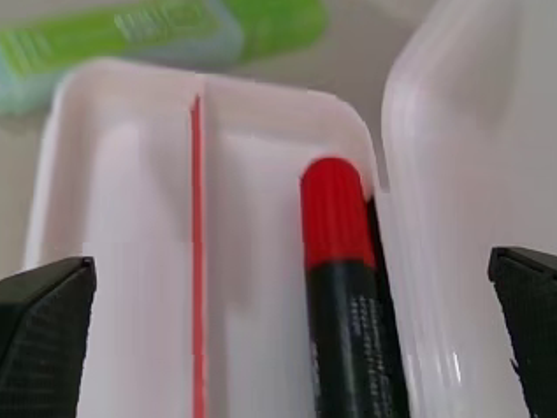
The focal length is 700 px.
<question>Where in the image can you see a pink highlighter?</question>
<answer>I can't see the pink highlighter here.</answer>
